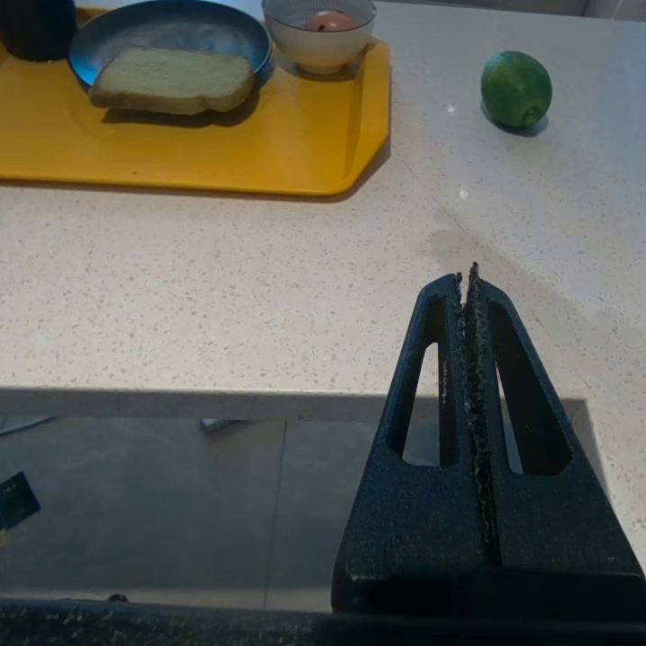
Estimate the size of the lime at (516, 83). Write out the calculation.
True span ≈ 7.3 cm
Endpoints: (516, 51), (516, 129)
Span in pixels = 129 - 51 = 78 px
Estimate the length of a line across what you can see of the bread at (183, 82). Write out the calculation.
True span ≈ 13.8 cm
Endpoints: (98, 76), (252, 87)
Span in pixels = √((252 - 98)² + (87 - 76)²) = 154 px
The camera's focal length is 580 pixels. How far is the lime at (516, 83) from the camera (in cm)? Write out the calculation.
Depth = focal length × true span / span in pixels = 580 × 7.3 / 78 = 54.3 cm
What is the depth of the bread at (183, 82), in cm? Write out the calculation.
Depth = focal length × true span / span in pixels = 580 × 13.8 / 154 = 52.0 cm
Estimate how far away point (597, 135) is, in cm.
59.7
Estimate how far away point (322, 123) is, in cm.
56.8
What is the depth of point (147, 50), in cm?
56.7
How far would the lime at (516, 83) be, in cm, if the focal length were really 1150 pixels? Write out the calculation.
Depth = focal length × true span / span in pixels = 1150 × 7.3 / 78 = 107.6 cm
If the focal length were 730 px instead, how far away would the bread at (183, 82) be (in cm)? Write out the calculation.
Depth = focal length × true span / span in pixels = 730 × 13.8 / 154 = 65.4 cm
